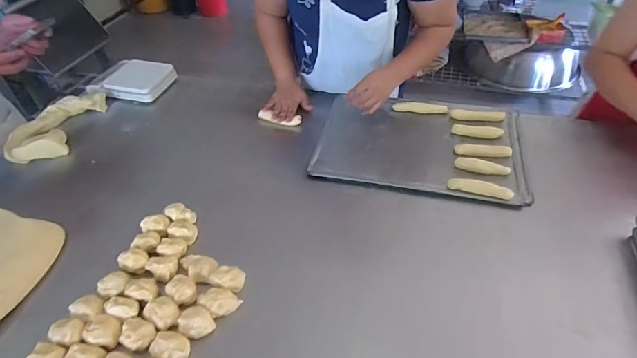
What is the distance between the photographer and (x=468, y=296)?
2.078 ft

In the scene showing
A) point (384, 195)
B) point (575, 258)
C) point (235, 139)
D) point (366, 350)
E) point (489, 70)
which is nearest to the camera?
point (366, 350)

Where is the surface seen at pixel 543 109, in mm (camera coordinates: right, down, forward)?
(1432, -442, 2499)

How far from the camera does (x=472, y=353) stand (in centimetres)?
57.2

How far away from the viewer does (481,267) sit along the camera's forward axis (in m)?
0.68

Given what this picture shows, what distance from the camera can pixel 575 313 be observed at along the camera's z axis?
62.3 centimetres

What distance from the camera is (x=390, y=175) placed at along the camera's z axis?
2.939 ft

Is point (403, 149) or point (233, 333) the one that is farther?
point (403, 149)

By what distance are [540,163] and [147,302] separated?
0.84m

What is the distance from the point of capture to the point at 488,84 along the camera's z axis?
264.0 centimetres

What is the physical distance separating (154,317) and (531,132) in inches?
35.64

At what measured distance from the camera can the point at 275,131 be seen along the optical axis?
0.98 m

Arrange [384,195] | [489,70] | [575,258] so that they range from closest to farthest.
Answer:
[575,258]
[384,195]
[489,70]

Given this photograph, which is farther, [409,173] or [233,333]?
[409,173]

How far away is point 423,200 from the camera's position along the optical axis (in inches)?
32.07

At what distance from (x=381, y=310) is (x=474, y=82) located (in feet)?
7.89

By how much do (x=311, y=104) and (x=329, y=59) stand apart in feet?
0.42

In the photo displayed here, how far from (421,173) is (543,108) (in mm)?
2096

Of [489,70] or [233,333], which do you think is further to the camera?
[489,70]

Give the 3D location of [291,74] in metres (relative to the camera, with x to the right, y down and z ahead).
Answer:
(-0.078, -0.298, 1.118)

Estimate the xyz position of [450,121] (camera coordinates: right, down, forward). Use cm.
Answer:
(33.5, -14.5, 99.9)

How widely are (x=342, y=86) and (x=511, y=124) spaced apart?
0.44 meters

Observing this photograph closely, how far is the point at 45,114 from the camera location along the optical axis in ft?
3.40
